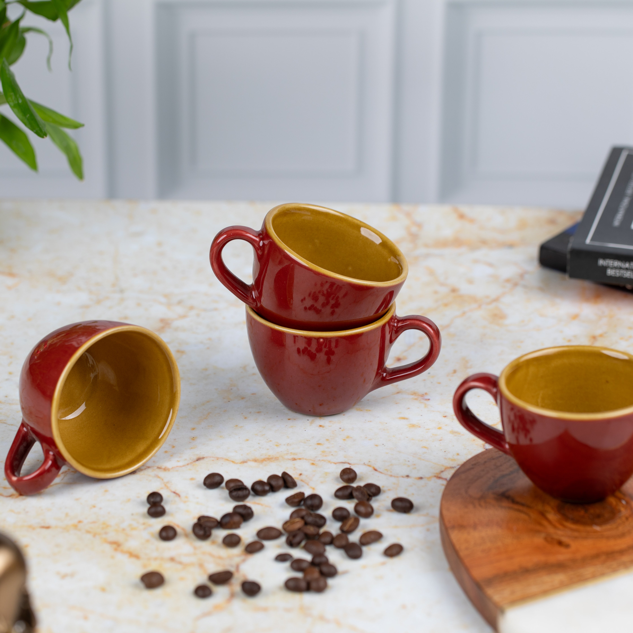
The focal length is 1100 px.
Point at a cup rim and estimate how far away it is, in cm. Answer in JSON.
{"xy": [63, 381], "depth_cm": 51.4}
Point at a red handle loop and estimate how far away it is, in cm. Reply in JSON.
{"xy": [471, 418], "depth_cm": 52.3}
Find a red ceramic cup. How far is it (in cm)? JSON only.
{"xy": [314, 268], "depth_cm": 55.4}
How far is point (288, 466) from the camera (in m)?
0.562
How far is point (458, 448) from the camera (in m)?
0.578
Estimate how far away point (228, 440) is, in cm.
58.6
